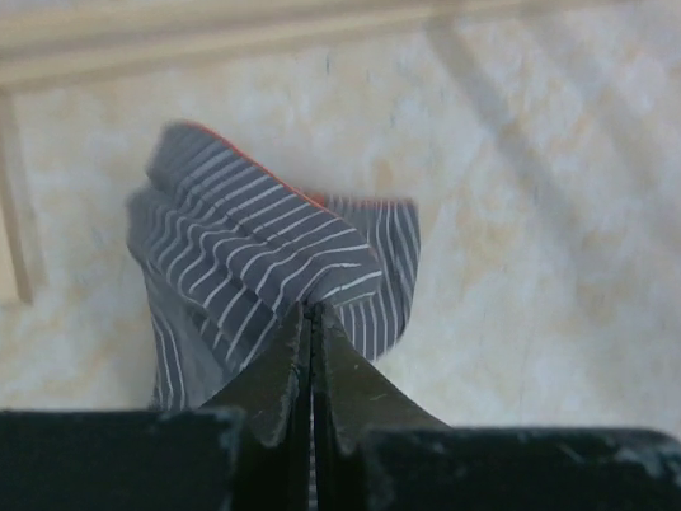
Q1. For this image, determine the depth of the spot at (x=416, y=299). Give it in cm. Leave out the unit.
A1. 33.3

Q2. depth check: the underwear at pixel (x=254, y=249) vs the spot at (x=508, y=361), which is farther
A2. spot at (x=508, y=361)

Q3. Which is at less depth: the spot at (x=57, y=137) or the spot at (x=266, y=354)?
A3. spot at (x=266, y=354)

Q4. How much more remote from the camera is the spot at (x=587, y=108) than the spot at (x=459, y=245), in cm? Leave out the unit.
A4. 5.4

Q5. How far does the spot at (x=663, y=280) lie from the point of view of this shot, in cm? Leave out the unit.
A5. 37.9

